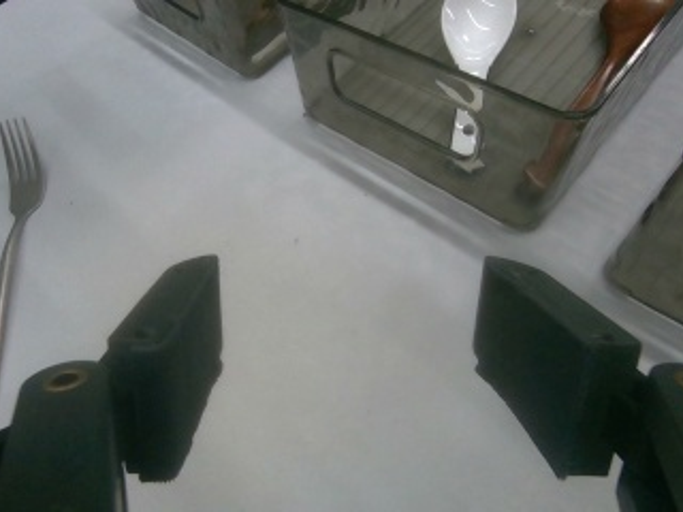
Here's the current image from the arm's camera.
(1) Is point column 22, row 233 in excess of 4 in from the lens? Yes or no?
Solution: Yes
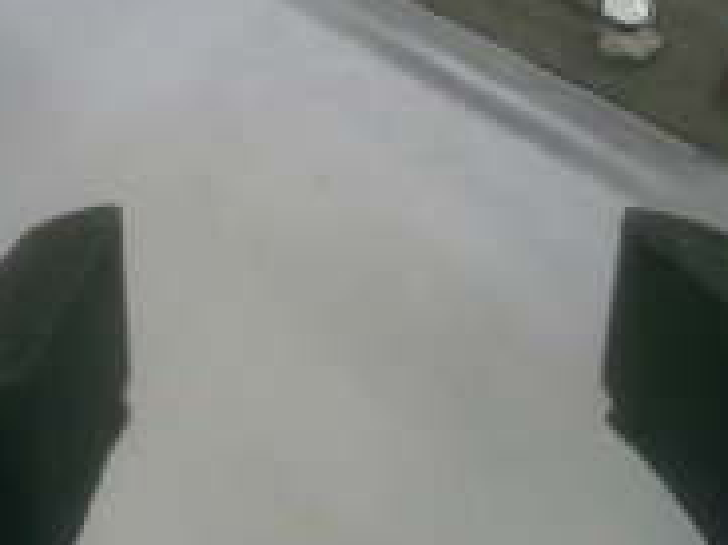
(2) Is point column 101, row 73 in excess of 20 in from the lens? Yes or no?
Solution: No
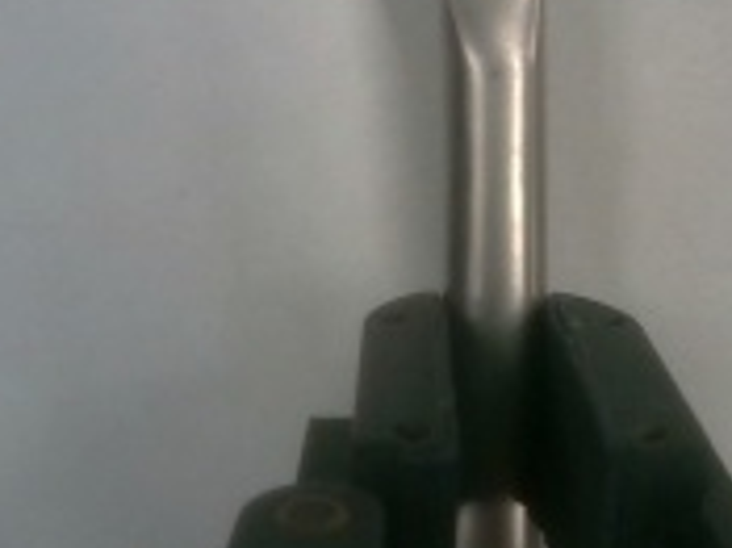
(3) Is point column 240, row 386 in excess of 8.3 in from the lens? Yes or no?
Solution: No
